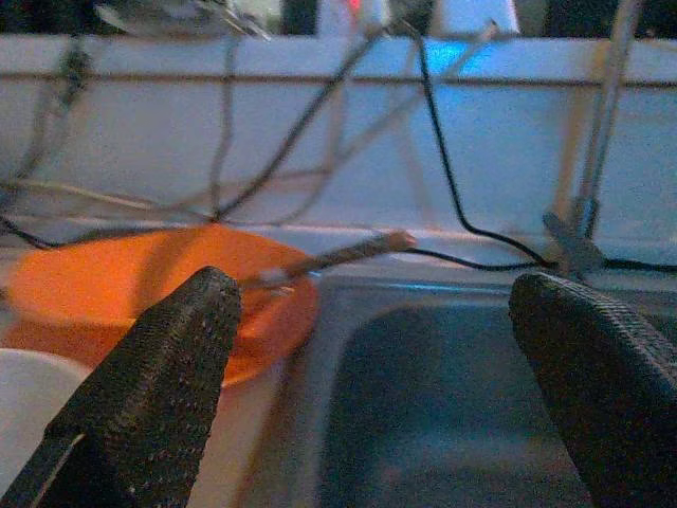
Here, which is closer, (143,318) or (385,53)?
(143,318)

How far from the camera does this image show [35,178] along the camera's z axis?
49.5 cm

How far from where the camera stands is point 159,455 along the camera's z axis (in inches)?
2.47

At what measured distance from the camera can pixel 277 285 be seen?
0.873 feet

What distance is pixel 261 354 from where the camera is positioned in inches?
11.72

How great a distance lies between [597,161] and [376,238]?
301 millimetres

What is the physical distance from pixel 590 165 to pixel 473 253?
141mm

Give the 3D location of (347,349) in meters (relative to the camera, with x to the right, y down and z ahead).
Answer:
(0.006, 0.075, 0.331)

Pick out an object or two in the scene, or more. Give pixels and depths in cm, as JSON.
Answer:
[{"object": "thin utensil", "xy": [329, 259], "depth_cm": 23.5}, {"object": "orange bowl", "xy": [139, 291], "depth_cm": 34.7}]

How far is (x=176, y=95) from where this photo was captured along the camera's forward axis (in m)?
0.447

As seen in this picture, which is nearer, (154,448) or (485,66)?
(154,448)

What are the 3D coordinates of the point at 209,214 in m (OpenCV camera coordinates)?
(-0.147, -0.044, 0.482)

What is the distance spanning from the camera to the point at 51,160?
48.6 centimetres

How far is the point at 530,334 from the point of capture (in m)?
0.094

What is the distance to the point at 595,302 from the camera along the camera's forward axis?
0.248 feet

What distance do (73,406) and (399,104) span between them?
41.6cm

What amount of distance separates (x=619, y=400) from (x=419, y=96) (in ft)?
1.312

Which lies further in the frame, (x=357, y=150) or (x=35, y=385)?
(x=357, y=150)
